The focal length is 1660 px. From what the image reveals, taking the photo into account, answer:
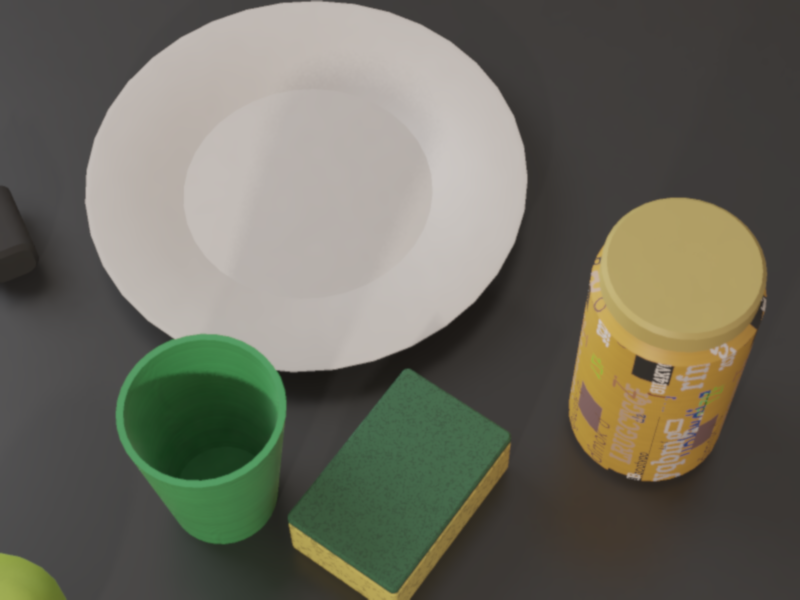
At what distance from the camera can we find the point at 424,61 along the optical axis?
0.902 metres

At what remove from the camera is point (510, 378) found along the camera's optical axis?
82.3cm

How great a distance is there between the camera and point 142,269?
2.755 feet

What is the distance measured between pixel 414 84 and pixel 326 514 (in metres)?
0.264

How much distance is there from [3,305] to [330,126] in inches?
7.75

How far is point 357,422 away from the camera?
81.3 cm

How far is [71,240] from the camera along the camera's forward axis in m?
0.866

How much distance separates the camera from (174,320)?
82.2 centimetres

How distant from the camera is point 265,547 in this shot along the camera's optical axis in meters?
0.782

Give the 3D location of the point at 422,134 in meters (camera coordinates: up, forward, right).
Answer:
(0.089, 0.889, 0.012)

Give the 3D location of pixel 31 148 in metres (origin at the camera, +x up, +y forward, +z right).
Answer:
(0.082, 0.895, -0.199)

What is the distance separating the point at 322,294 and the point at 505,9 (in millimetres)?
211

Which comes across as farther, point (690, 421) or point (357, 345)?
point (357, 345)

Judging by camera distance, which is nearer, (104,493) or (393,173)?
(104,493)

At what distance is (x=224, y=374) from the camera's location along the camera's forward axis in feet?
2.463

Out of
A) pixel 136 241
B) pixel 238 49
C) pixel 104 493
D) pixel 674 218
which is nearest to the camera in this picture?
pixel 674 218

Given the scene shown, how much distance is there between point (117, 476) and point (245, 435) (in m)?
0.067
